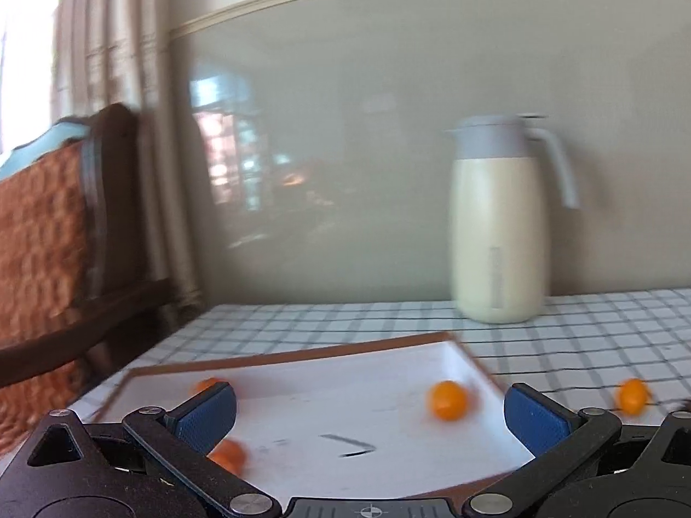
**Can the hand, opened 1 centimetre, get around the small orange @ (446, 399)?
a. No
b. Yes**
a. No

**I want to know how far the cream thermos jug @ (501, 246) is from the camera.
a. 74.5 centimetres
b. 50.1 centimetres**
b. 50.1 centimetres

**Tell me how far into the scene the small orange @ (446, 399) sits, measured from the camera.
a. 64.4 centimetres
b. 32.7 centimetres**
b. 32.7 centimetres

